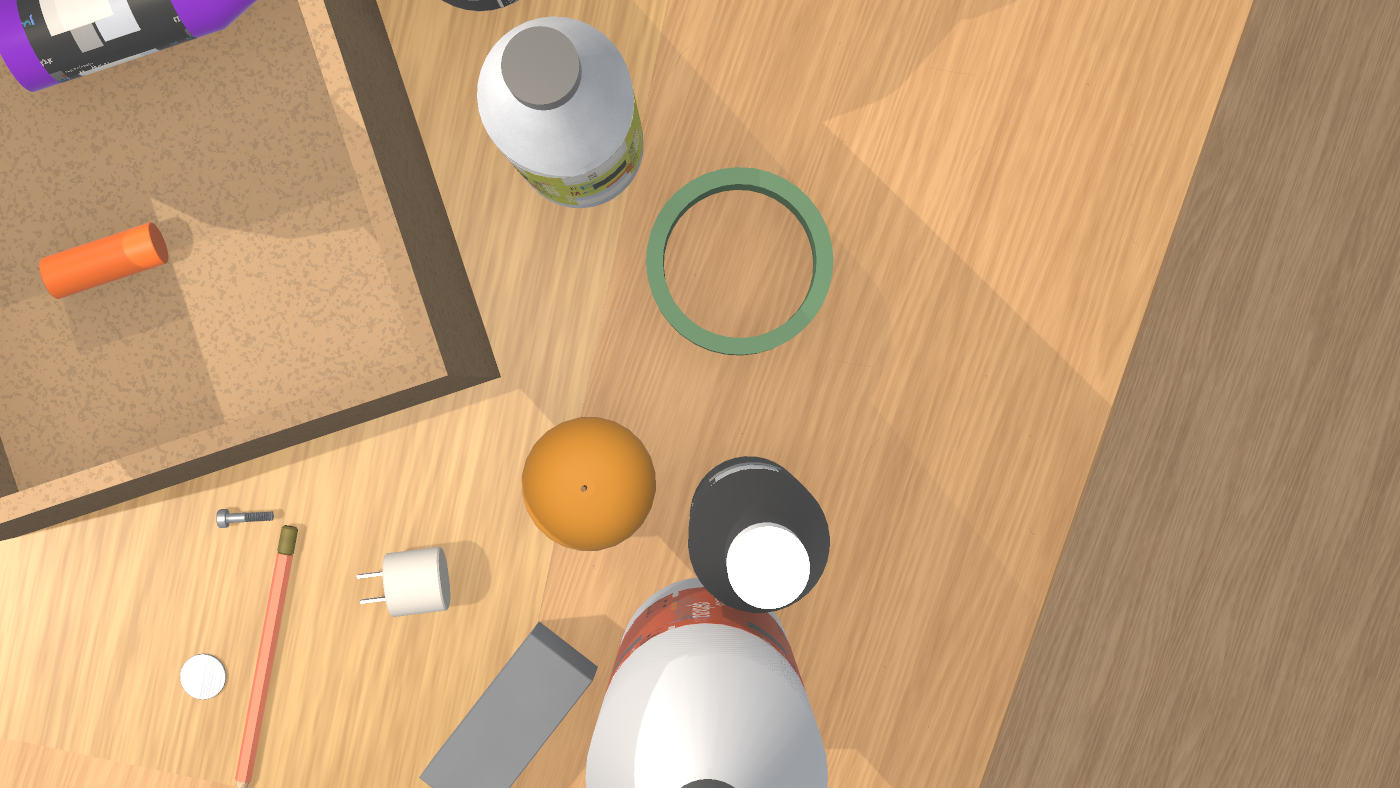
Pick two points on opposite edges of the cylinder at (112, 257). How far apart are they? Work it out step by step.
Actual size ≈ 6.1 cm
Opposite edges: (43, 280), (163, 241)
Apparent size = sqrt((163 - 43)^2 + (280 - 241)^2) = 126 px
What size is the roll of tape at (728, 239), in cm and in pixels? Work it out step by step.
Actual size ≈ 9.2 cm
Opposite edges: (698, 177), (781, 344)
Apparent size = sqrt((781 - 698)^2 + (344 - 177)^2) = 186 px
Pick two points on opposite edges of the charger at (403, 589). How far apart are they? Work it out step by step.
Actual size ≈ 3.1 cm
Opposite edges: (399, 552), (407, 614)
Apparent size = sqrt((407 - 399)^2 + (614 - 552)^2) = 63 px
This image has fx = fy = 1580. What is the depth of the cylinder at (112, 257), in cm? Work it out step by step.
Depth = focal length * actual size / apparent size = 1580 * 6.1 / 126 = 76.5 cm
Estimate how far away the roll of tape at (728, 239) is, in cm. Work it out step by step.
Depth = focal length * actual size / apparent size = 1580 * 9.2 / 186 = 78.2 cm
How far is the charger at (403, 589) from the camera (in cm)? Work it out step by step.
Depth = focal length * actual size / apparent size = 1580 * 3.1 / 63 = 77.7 cm
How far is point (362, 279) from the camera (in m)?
0.800
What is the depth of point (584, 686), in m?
0.765
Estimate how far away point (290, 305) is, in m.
0.800
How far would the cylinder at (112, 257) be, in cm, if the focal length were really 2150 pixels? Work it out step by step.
Depth = focal length * actual size / apparent size = 2150 * 6.1 / 126 = 104.1 cm
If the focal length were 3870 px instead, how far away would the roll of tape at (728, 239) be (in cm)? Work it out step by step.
Depth = focal length * actual size / apparent size = 3870 * 9.2 / 186 = 191.4 cm
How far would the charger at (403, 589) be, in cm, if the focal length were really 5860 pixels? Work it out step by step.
Depth = focal length * actual size / apparent size = 5860 * 3.1 / 63 = 288.3 cm
